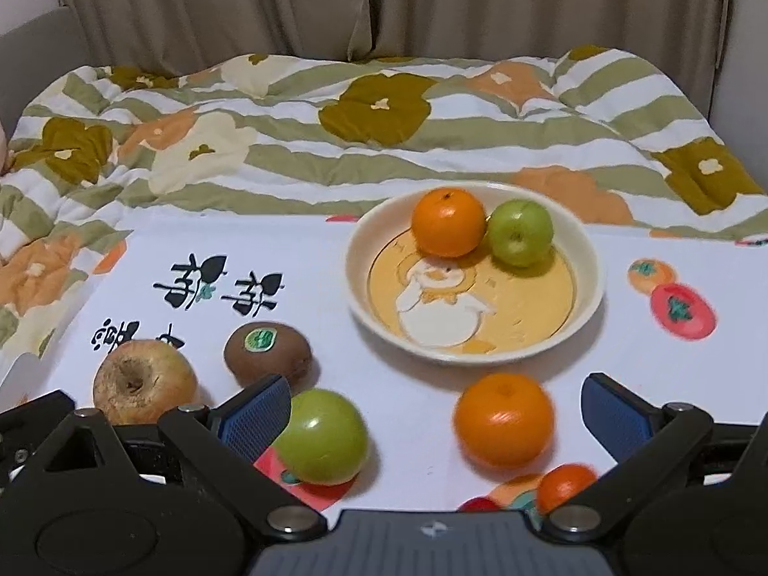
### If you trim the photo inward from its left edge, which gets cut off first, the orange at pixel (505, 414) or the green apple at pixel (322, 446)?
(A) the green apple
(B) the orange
A

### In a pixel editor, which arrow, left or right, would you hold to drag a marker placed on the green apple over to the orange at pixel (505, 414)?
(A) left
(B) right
B

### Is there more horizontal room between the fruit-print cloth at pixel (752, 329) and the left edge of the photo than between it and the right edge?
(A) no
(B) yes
B

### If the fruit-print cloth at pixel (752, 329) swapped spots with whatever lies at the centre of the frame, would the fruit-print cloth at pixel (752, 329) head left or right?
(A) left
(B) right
A

